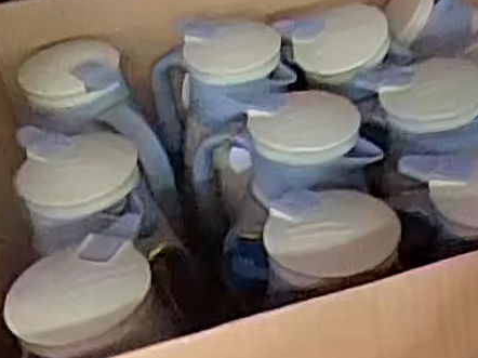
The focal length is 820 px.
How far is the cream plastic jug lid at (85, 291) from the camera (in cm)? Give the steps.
Endpoints: (10, 331), (149, 262)
Physical size ~ 9.4 cm
Apparent size = sqrt((149 - 10)**2 + (331 - 262)**2) = 155 px
Distance from the camera = focal length * physical size / apparent size = 820 * 9.4 / 155 = 49.7 cm
